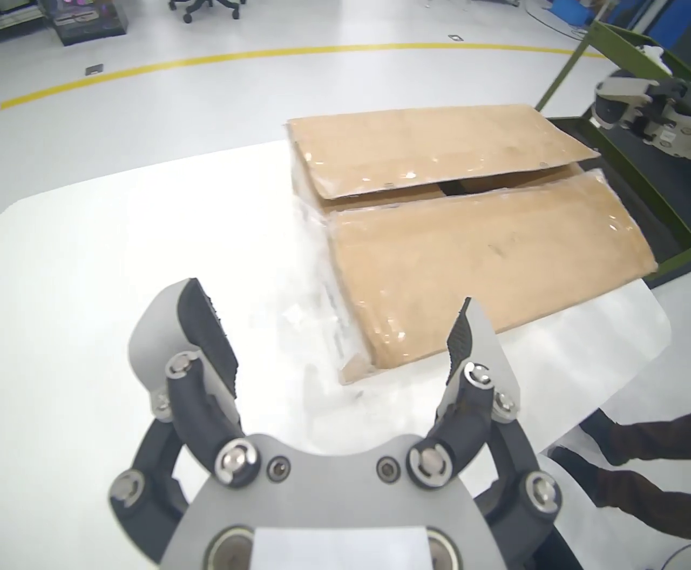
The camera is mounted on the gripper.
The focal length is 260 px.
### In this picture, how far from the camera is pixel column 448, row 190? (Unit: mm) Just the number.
235

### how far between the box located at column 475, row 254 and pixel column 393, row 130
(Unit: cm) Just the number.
15.1

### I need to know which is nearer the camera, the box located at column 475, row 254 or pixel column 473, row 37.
box located at column 475, row 254

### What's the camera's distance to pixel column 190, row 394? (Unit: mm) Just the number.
69

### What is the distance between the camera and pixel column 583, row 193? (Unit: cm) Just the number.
24.8

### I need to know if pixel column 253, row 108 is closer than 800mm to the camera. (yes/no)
No.

